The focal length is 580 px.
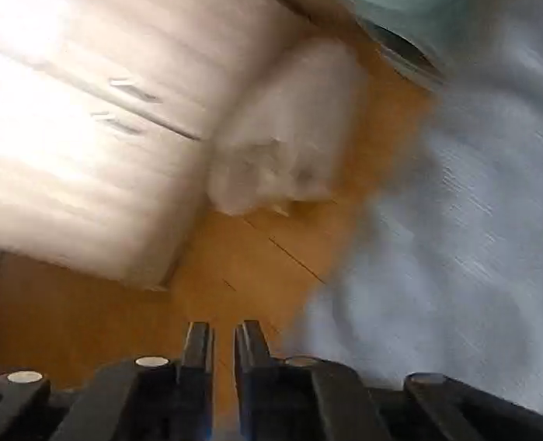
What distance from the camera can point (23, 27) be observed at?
90.3 centimetres

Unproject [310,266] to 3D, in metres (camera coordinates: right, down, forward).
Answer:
(0.075, 0.089, 1.120)

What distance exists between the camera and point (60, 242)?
3.917ft

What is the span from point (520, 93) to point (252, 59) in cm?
93.3

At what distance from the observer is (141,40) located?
3.449 feet

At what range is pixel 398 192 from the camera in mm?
404

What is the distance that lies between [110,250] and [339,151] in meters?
0.56

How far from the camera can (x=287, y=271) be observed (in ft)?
3.82

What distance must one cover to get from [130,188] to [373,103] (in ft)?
1.76

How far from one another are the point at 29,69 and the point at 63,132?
15.2 cm

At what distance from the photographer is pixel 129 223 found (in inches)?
49.92

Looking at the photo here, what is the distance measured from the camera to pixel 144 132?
1.17 metres

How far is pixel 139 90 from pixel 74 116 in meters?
0.14

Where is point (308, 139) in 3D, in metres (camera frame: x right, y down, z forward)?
(0.068, -0.150, 1.069)

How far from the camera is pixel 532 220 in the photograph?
0.32m

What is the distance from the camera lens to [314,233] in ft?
3.73

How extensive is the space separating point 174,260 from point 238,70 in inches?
19.35

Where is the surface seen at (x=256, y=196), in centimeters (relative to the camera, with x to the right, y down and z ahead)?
(-3.0, -4.9, 121.1)
